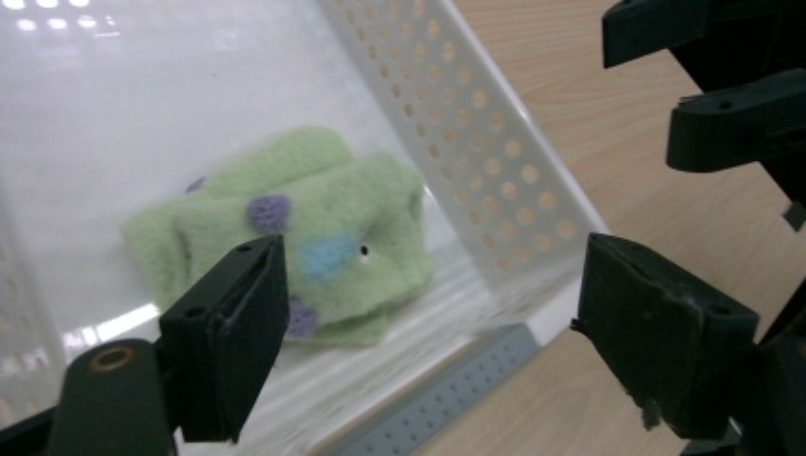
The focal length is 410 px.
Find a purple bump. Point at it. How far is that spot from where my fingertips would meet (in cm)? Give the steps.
Where the fingertips would meet: at (438, 255), depth ≈ 11.4 cm
Purple bump: at (270, 208), depth ≈ 15.8 cm
Forward = object depth − fingertip depth = 15.8 − 11.4 = 4.4 cm
Right of the fingertips ≈ -6.0 cm
Down from the fingertips ≈ -1.5 cm
Distance = √(forward² + right² + down²) = √(4.4² + (-6.0)² + (-1.5)²) = 7.6 cm
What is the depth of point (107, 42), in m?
0.215
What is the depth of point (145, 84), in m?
0.214
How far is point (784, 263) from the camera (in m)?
0.372
